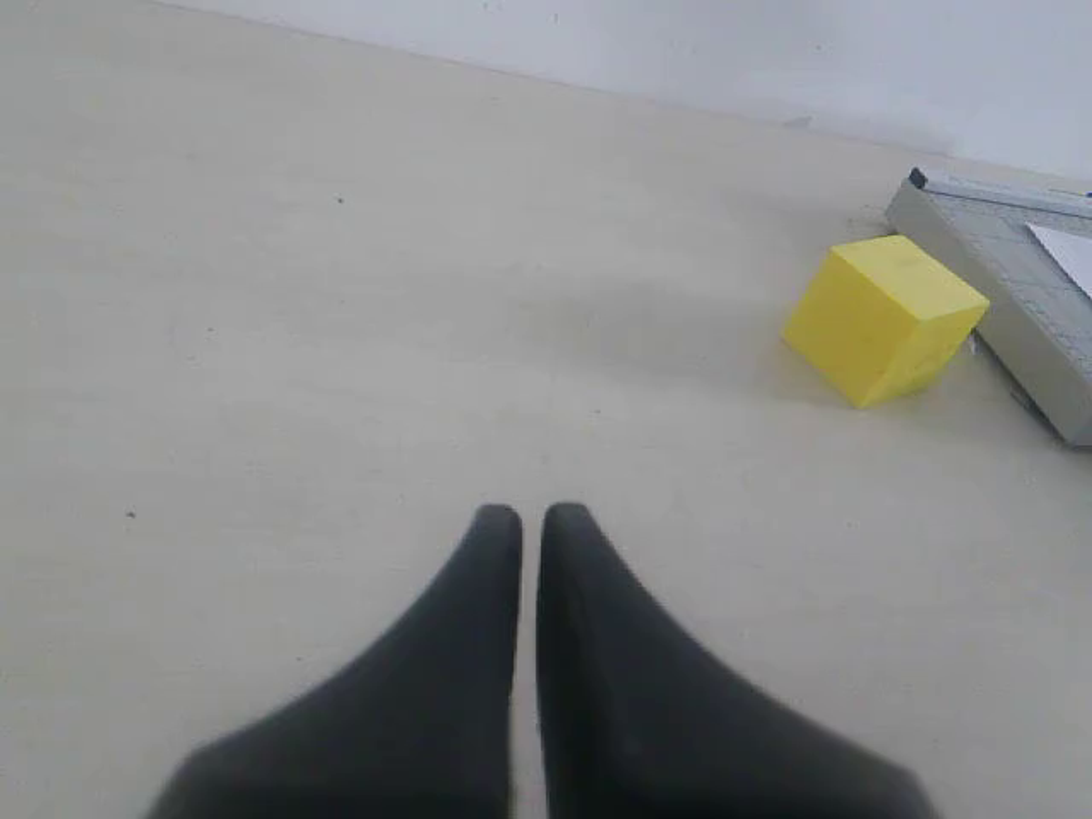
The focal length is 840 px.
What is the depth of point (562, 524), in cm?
10.9
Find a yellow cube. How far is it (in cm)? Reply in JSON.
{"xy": [886, 318], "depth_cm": 40.2}
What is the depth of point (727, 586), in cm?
31.2
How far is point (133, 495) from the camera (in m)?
0.28
